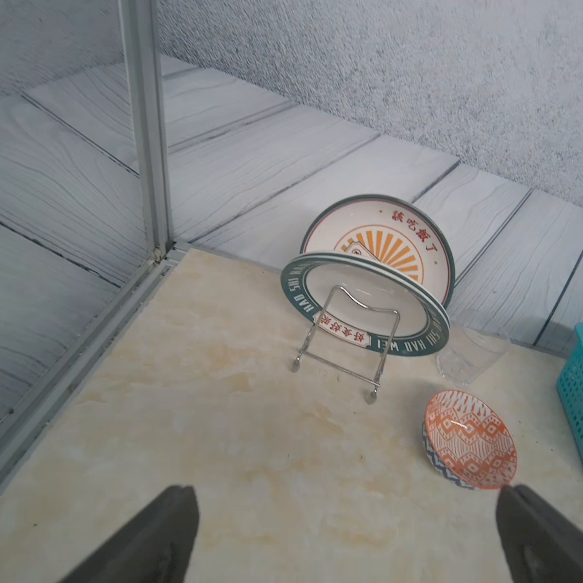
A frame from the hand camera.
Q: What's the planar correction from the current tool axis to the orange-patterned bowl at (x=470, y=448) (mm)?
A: right by 170, down by 250
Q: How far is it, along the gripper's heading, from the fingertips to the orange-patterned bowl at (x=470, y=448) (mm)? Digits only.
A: 232
